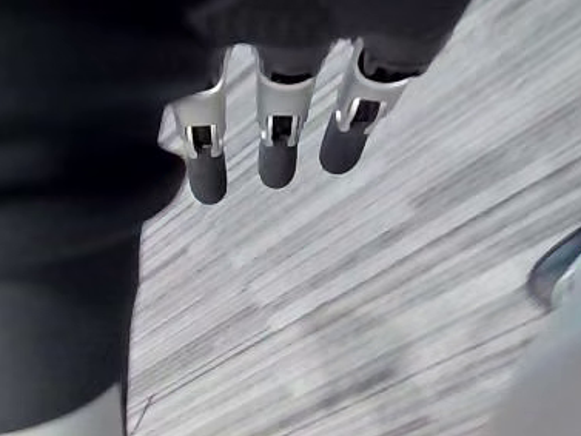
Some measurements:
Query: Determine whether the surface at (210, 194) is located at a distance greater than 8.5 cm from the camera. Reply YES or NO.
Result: YES
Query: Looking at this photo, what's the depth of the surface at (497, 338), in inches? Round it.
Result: 21 in
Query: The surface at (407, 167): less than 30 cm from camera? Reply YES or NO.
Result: NO
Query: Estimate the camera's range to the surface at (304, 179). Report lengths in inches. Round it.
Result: 23 in
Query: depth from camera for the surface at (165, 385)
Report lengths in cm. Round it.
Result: 62 cm
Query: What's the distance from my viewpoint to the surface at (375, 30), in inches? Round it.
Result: 3 in
